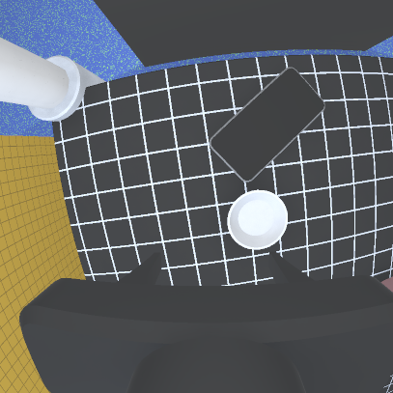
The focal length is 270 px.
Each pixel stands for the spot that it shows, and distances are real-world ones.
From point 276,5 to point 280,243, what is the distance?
0.71 metres

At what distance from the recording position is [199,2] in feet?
1.98

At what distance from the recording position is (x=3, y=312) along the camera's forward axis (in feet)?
1.39

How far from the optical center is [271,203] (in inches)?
12.98

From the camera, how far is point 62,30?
106.9cm

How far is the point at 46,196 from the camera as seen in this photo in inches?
26.75

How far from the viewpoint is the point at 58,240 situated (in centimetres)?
70.6

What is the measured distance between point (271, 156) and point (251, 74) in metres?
0.11

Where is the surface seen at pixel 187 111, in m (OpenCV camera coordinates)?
(-0.011, -0.105, 0.320)

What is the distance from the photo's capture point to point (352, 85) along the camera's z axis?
0.995 feet

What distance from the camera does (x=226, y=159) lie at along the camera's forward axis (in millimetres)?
320

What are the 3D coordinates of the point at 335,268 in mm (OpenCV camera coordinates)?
(205, 108, 351)

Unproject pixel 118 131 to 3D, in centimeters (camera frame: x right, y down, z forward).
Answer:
(-10.0, -8.3, 32.7)

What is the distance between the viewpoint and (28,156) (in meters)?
0.61

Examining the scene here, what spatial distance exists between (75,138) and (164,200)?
148 mm
